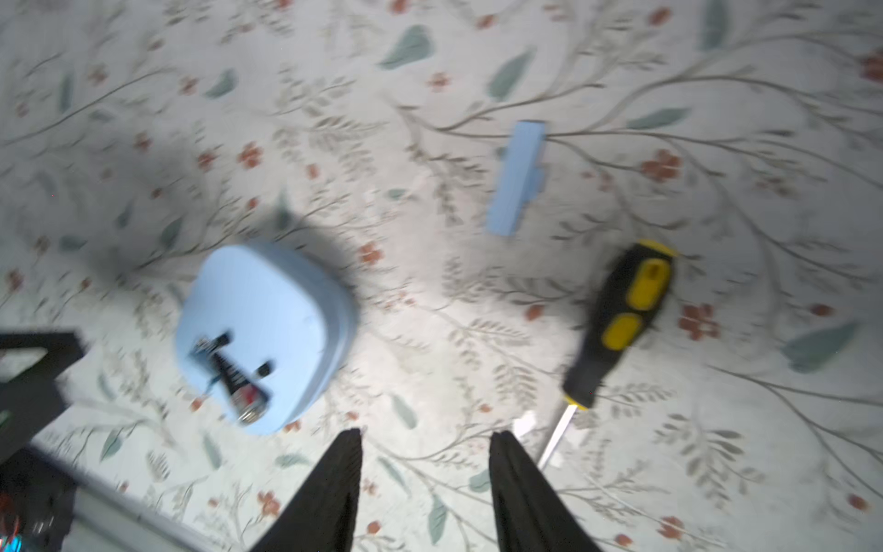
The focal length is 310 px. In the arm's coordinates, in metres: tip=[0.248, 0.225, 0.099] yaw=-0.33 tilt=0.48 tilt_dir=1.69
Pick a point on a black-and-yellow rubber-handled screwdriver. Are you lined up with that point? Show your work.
Black-and-yellow rubber-handled screwdriver: at (633, 292)
Going straight down, the gripper lands at: (465, 353)
Error right in the picture ~ 0.082 m
Error up in the picture ~ 0.040 m
Picture right, in the arm's axes = (cos(yaw), sin(yaw)) = (cos(-0.33), sin(-0.33)) = (0.946, -0.324)
Picture up, in the arm's axes = (-sin(yaw), cos(yaw)) = (0.324, 0.946)
Move = error right * picture right + error up * picture up = 0.082 * (0.946, -0.324) + 0.040 * (0.324, 0.946) = (0.091, 0.011) m
Target = tip + move = (0.248, 0.225) + (0.091, 0.011) = (0.339, 0.236) m
Length of the move = sqrt(0.091**2 + 0.011**2) = 0.092 m
Lined up (within 0.02 m)? 0.092 >= 0.02, so no
